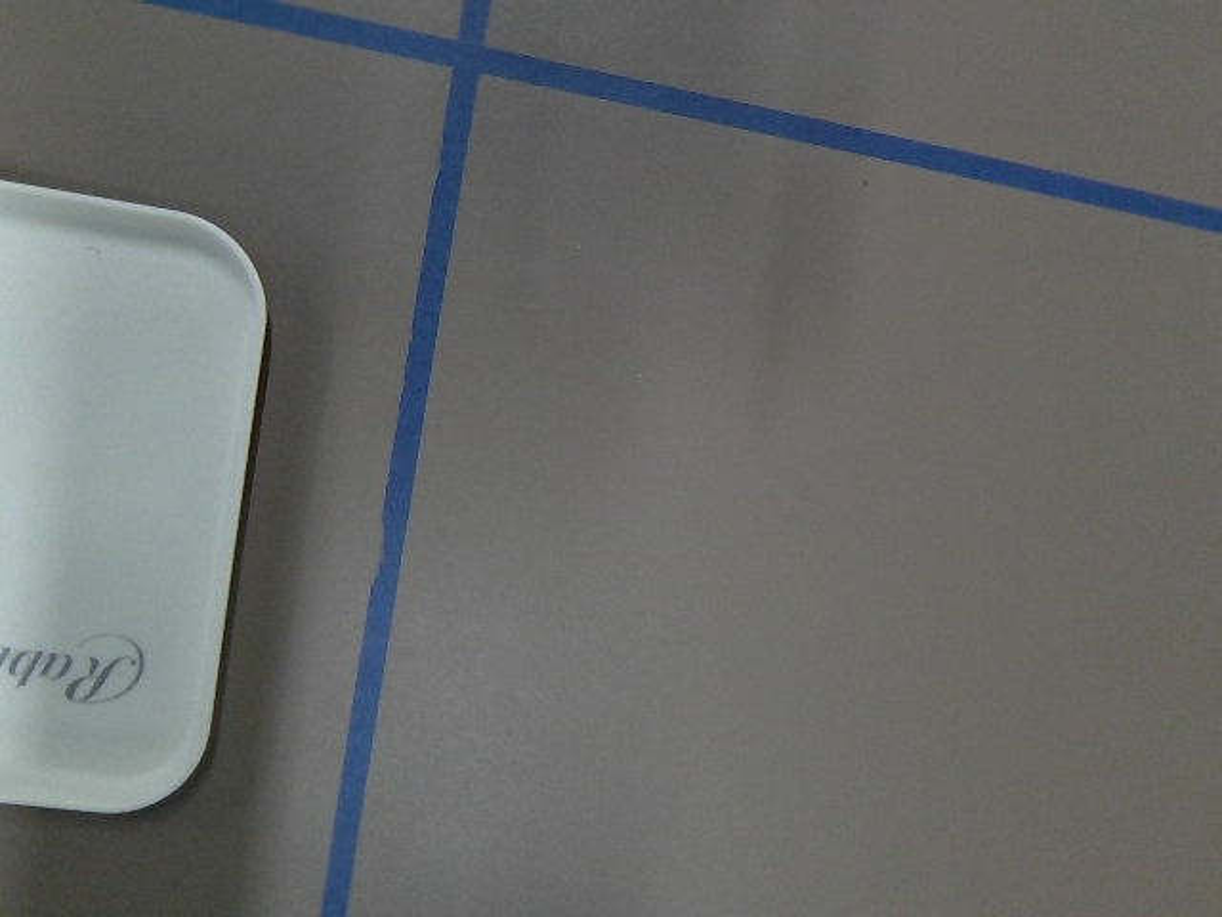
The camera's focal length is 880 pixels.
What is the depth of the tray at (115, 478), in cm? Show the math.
Real span ~ 22.2 cm
Opposite edges: (133, 205), (133, 810)
Apparent span = 810 - 205 = 605 px
Distance from the camera = focal length * real span / apparent span = 880 * 22.2 / 605 = 32.3 cm
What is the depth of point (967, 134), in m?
0.36
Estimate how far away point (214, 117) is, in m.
0.32
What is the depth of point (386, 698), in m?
0.34
